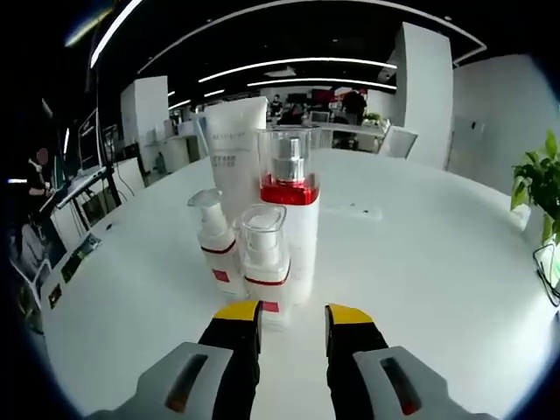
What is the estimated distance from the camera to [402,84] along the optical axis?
5.436 feet

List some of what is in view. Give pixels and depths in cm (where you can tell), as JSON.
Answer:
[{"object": "small pump bottle", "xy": [216, 245], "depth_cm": 13.1}, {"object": "potted plant", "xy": [538, 188]}, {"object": "white table", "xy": [420, 262], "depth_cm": 21.4}, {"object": "small capped bottle", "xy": [264, 267], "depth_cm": 10.7}, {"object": "tall bottle", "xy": [290, 219], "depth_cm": 11.6}, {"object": "white tube", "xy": [234, 144], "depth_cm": 12.0}]

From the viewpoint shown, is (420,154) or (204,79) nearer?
(420,154)

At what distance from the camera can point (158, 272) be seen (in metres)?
0.207

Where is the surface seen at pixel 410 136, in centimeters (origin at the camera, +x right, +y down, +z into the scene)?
(97.8, -68.9, 118.2)

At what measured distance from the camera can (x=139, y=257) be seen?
228mm

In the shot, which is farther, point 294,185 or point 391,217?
point 391,217

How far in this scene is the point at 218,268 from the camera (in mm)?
142

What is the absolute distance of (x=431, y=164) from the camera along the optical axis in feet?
6.424

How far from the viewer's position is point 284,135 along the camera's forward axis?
107 millimetres

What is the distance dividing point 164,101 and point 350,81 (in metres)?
4.995

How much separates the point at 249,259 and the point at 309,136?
0.085m

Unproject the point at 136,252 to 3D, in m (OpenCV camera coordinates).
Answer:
(-0.274, 0.058, 0.237)

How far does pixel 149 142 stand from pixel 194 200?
180.89 inches

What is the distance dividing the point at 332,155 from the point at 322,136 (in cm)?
161.0

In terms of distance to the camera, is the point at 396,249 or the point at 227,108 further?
the point at 396,249

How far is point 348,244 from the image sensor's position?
25.8 centimetres

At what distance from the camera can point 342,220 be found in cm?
31.0
